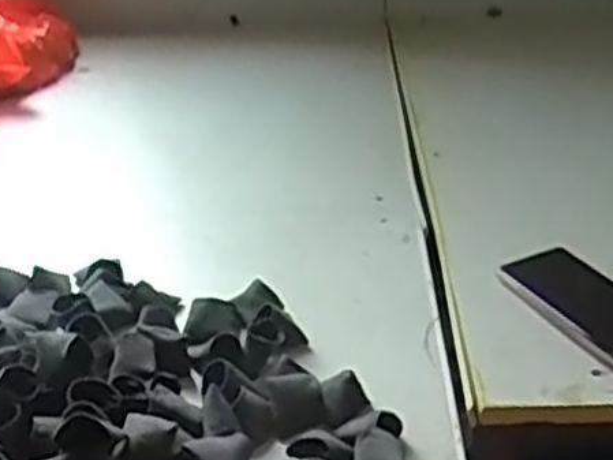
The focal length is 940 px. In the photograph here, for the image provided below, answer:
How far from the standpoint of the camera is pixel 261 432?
655mm

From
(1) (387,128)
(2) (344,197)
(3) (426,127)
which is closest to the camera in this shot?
(2) (344,197)

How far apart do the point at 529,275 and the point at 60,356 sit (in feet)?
1.245

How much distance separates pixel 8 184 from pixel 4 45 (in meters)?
0.241

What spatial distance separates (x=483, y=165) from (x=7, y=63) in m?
0.598

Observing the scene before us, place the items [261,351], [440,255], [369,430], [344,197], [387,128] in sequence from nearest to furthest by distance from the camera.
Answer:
1. [369,430]
2. [261,351]
3. [440,255]
4. [344,197]
5. [387,128]

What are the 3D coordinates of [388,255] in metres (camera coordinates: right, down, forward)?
(0.074, 0.024, 0.850)

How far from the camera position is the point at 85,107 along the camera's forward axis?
112.6cm

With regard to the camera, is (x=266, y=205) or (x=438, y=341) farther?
(x=266, y=205)

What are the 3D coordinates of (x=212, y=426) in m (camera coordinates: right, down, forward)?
(-0.063, 0.131, 0.625)

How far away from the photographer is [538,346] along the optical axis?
0.713 m

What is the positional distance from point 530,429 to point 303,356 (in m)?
0.180

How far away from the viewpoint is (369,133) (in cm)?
98.9

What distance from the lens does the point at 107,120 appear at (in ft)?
3.531

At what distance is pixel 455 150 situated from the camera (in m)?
1.176

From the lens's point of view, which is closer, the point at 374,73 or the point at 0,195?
the point at 0,195

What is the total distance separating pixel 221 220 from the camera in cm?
93.7

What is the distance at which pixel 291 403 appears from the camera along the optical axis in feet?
2.150

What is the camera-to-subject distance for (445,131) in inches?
45.08

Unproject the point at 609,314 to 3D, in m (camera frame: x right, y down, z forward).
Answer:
(0.257, 0.072, 0.786)

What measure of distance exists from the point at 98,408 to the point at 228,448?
94 millimetres

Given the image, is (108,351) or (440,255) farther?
(440,255)

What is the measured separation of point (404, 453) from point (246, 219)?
373mm
